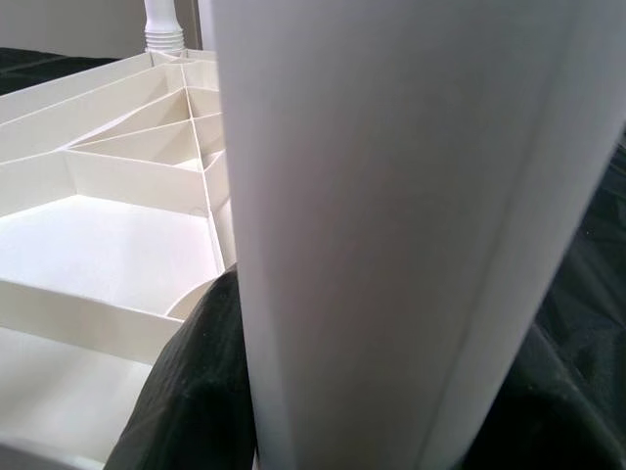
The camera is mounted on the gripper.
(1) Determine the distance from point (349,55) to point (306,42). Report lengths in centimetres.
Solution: about 0.5 centimetres
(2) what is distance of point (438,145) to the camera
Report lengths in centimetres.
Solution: about 4.5 centimetres
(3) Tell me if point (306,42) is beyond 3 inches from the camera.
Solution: no
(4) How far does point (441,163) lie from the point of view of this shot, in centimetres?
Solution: about 4.6 centimetres
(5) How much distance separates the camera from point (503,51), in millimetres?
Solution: about 41 millimetres
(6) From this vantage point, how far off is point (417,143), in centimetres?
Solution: about 4.5 centimetres
